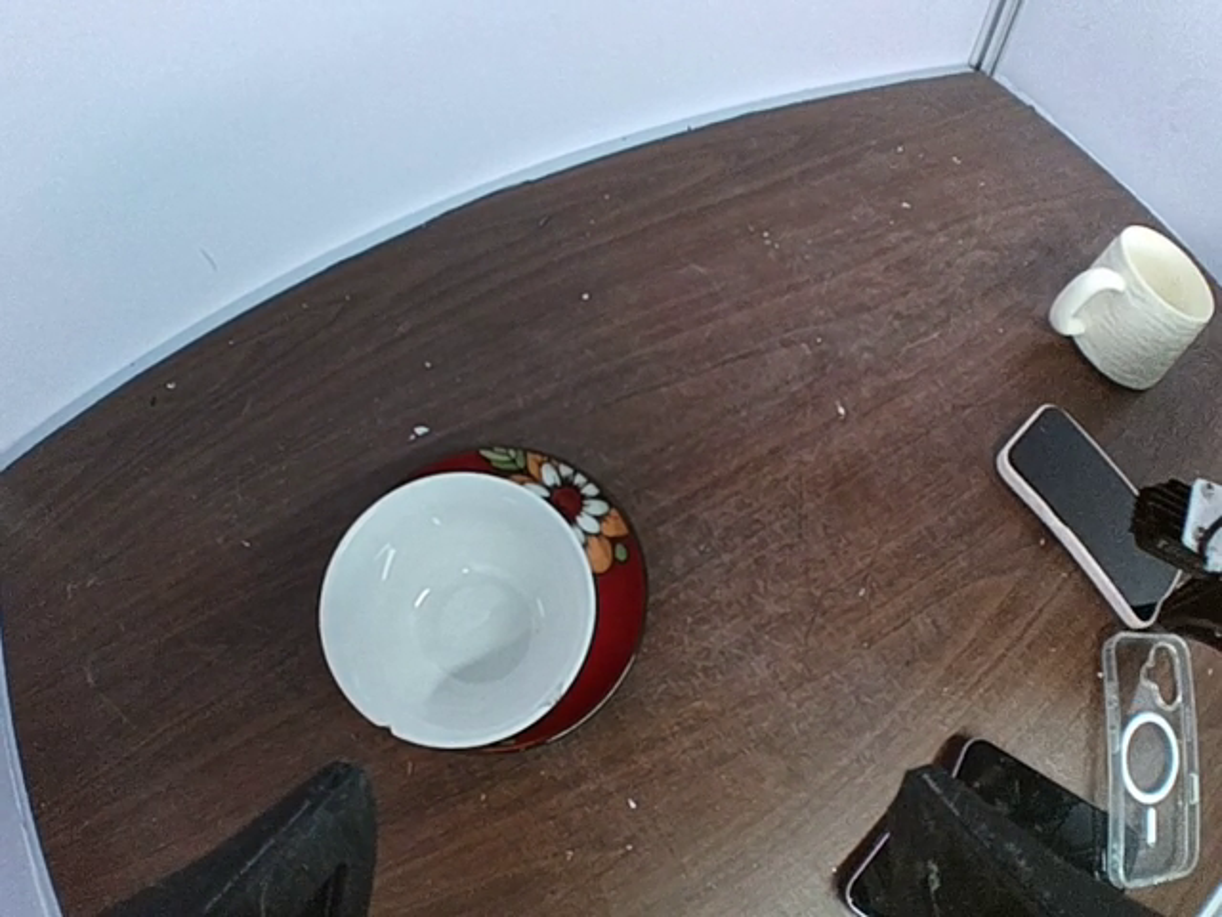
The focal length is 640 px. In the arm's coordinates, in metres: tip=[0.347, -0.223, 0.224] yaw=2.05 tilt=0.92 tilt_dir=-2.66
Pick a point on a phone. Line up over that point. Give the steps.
Phone: at (1054, 467)
Going straight down, the gripper lands at: (633, 799)
Error right in the picture: about 0.265 m
Error up in the picture: about 0.172 m
Picture right, in the arm's axes = (cos(yaw), sin(yaw)) = (cos(2.05), sin(2.05)) = (-0.461, 0.887)
Picture up, in the arm's axes = (-sin(yaw), cos(yaw)) = (-0.887, -0.461)
Move = error right * picture right + error up * picture up = 0.265 * (-0.461, 0.887) + 0.172 * (-0.887, -0.461) = (-0.275, 0.156) m
New position = tip + move = (0.347, -0.223) + (-0.275, 0.156) = (0.072, -0.067) m
Length of the move = sqrt((-0.275)^2 + 0.156^2) = 0.316 m
Lined up already (within 0.02 m)? 0.316 >= 0.02, so no
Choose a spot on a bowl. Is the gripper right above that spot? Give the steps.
Bowl: at (455, 610)
Going straight down, the gripper lands at: (633, 799)
Error right in the picture: about -0.085 m
Error up in the picture: about 0.085 m
Picture right, in the arm's axes = (cos(yaw), sin(yaw)) = (cos(2.05), sin(2.05)) = (-0.461, 0.887)
Picture up, in the arm's axes = (-sin(yaw), cos(yaw)) = (-0.887, -0.461)
Move = error right * picture right + error up * picture up = -0.085 * (-0.461, 0.887) + 0.085 * (-0.887, -0.461) = (-0.036, -0.115) m
New position = tip + move = (0.347, -0.223) + (-0.036, -0.115) = (0.311, -0.338) m
Length of the move = sqrt((-0.036)^2 + (-0.115)^2) = 0.121 m
Lined up (within 0.02 m)? 0.121 >= 0.02, so no
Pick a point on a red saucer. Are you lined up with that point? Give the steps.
Red saucer: at (604, 533)
Going straight down, the gripper lands at: (633, 799)
Error right in the picture: about -0.016 m
Error up in the picture: about 0.130 m
Picture right, in the arm's axes = (cos(yaw), sin(yaw)) = (cos(2.05), sin(2.05)) = (-0.461, 0.887)
Picture up, in the arm's axes = (-sin(yaw), cos(yaw)) = (-0.887, -0.461)
Move = error right * picture right + error up * picture up = -0.016 * (-0.461, 0.887) + 0.130 * (-0.887, -0.461) = (-0.108, -0.074) m
New position = tip + move = (0.347, -0.223) + (-0.108, -0.074) = (0.239, -0.297) m
Length of the move = sqrt((-0.108)^2 + (-0.074)^2) = 0.131 m
Lined up (within 0.02 m)? 0.131 >= 0.02, so no
